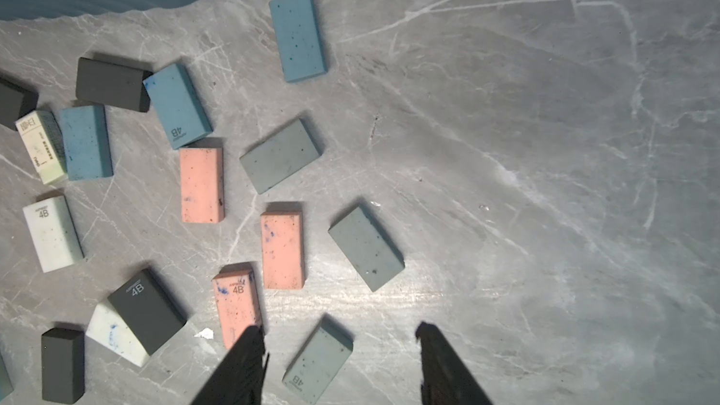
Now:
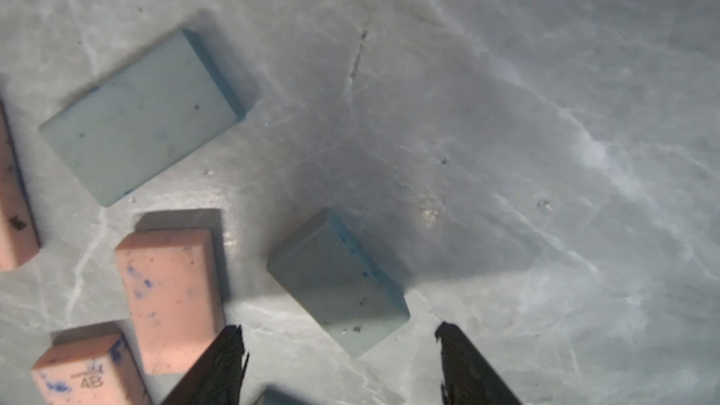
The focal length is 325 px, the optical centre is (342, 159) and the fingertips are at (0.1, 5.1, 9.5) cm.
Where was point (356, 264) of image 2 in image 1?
[373, 232]
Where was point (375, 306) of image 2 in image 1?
[384, 257]
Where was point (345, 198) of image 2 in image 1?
[369, 198]
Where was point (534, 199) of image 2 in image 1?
[477, 204]
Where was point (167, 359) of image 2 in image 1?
[275, 279]
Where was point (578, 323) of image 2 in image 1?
[522, 292]
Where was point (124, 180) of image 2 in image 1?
[268, 182]
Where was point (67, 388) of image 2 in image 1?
[226, 292]
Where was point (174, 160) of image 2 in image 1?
[290, 173]
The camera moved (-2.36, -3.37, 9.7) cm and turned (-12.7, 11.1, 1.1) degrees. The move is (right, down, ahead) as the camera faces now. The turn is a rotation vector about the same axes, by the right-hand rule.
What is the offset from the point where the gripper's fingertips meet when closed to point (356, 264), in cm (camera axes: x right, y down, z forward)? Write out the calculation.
Same point in image 1: (373, 232)
Lens distortion: small
Without the rotation = (373, 232) rotated by (12.7, -11.1, -1.1) degrees = (310, 159)
Disparity in y = 159 - 264 = -105 px
Pixels from centre = 159 - 159 = 0 px
Depth = (focal length × move down - pixels from centre × move ahead) / disparity = (325 × (-3.37) - 0 × 9.7) / (-105) = (-1095.25 - 0) / (-105) = -1095.25 / (-105) = 10.4 cm
Right of the camera ≈ 0.5 cm
Down from the camera ≈ 3.2 cm
From the fingertips = (right, down, depth) - fingertips = (0.5, 3.2, 10.4) - (0.1, 5.1, 9.5) = (0.4, -1.9, 0.9) cm
Would the fingertips close on that exact spot? no
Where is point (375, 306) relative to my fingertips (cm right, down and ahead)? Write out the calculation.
Same point in image 1: (384, 257)
Lens distortion: small
Without the rotation = (384, 257) rotated by (12.7, -11.1, -1.1) degrees = (321, 181)
Disparity in y = 181 - 306 = -125 px
Pixels from centre = 181 - 159 = 22 px
Depth = (focal length × move down - pixels from centre × move ahead) / disparity = (325 × (-3.37) - 22 × 9.7) / (-125) = (-1095.25 - 213.4) / (-125) = -1308.65 / (-125) = 10.5 cm
Right of the camera ≈ 1.1 cm
Down from the camera ≈ 4.4 cm
From the fingertips = (right, down, depth) - fingertips = (1.1, 4.4, 10.5) - (0.1, 5.1, 9.5) = (1.0, -0.7, 1.0) cm
Would the fingertips close on that exact spot? maybe
